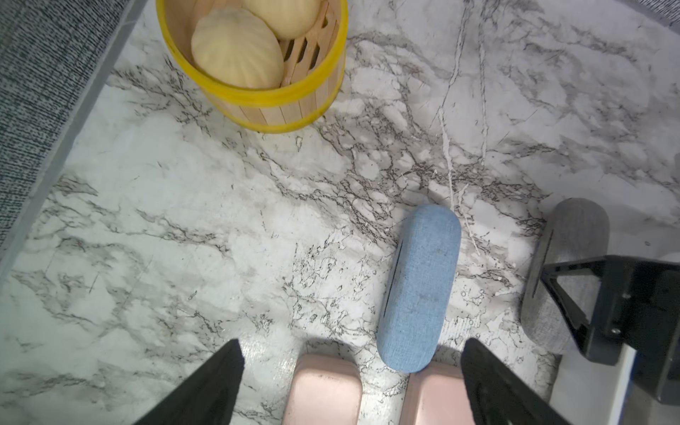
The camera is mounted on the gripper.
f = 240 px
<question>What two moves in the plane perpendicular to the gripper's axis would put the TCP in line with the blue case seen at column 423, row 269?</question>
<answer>Right 7.4 centimeters / down 5.7 centimeters.</answer>
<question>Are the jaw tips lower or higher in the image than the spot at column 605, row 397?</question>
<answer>Higher.</answer>
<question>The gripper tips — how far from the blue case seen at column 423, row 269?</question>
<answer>15.0 centimeters.</answer>
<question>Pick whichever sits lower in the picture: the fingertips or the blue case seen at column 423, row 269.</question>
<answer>The fingertips.</answer>
